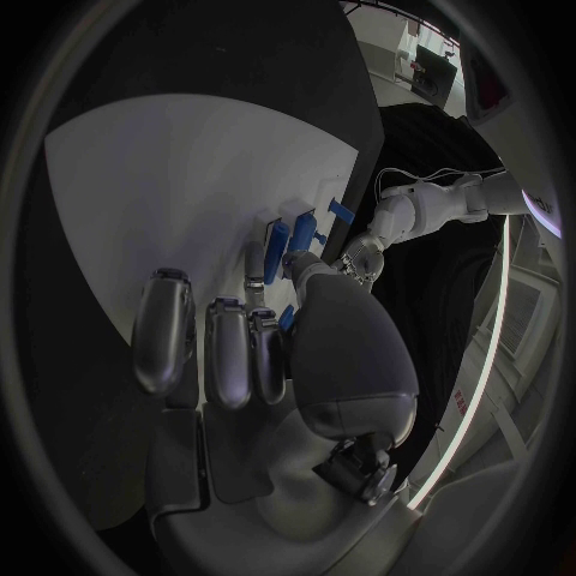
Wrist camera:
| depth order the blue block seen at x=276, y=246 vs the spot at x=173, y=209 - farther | the blue block seen at x=276, y=246 |
